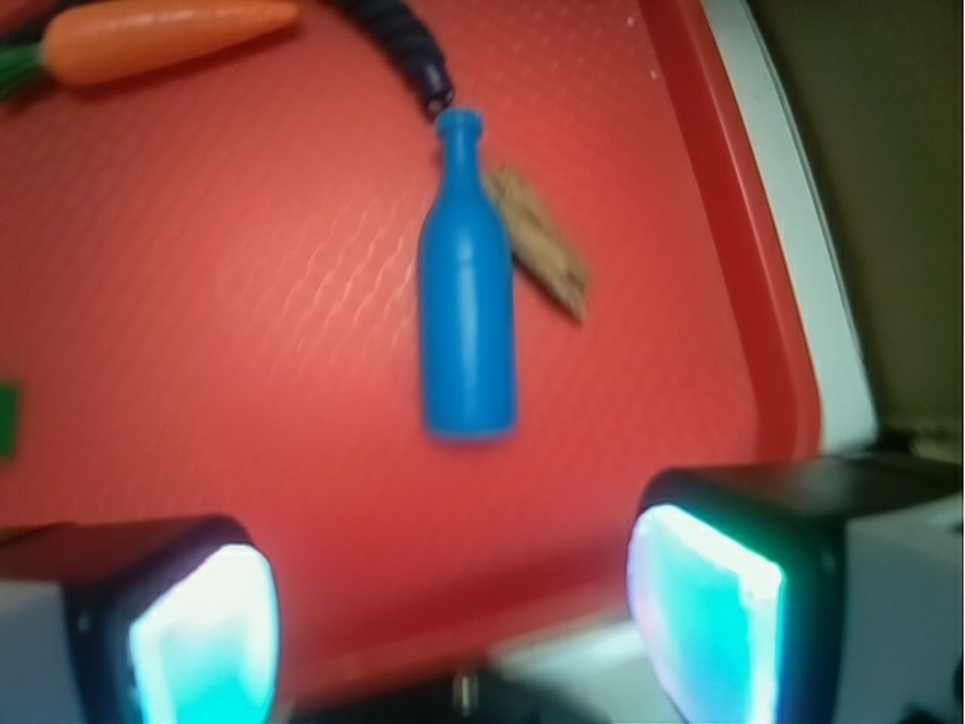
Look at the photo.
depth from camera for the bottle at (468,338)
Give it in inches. 6.3 inches
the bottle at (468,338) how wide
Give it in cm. 3.2 centimeters
